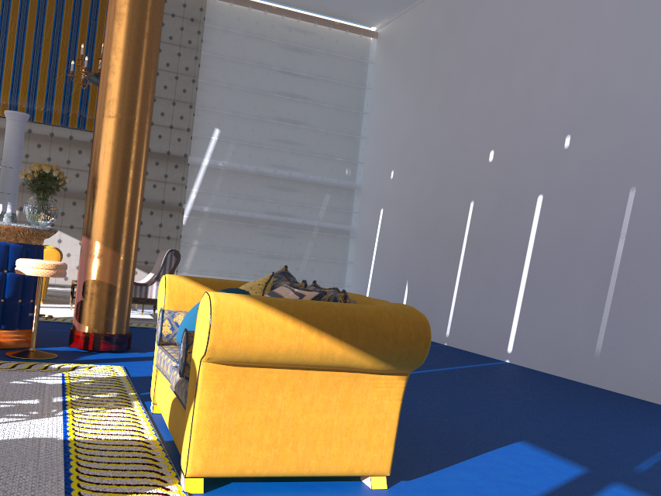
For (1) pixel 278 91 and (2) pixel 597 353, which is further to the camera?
(1) pixel 278 91

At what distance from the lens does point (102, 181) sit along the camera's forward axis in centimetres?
616

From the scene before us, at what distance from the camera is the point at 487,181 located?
9699mm

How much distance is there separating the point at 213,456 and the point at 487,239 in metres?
7.28

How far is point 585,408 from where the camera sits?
593 cm

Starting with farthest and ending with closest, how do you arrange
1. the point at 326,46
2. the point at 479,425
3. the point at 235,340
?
the point at 326,46
the point at 479,425
the point at 235,340

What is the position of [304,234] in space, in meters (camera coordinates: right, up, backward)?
(-0.50, 0.26, -13.38)

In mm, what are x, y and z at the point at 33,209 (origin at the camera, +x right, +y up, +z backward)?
(-2553, 329, -5917)

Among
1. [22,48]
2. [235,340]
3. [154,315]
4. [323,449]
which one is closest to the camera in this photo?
[235,340]

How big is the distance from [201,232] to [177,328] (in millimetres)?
8896

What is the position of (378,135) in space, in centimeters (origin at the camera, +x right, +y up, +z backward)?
(93, 217, -1330)

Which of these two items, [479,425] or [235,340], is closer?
[235,340]

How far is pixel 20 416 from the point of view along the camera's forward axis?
3677 mm

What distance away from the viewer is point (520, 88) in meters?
9.24

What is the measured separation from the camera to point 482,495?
3179mm

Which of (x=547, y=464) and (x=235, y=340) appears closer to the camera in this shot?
(x=235, y=340)

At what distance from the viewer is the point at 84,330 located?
6.13 metres

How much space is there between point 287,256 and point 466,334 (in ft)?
15.0

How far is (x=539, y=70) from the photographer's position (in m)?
8.89

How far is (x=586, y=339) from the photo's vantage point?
7.58m

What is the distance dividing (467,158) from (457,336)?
2643mm

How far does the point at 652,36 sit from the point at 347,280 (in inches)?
304

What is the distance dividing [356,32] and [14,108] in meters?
6.47
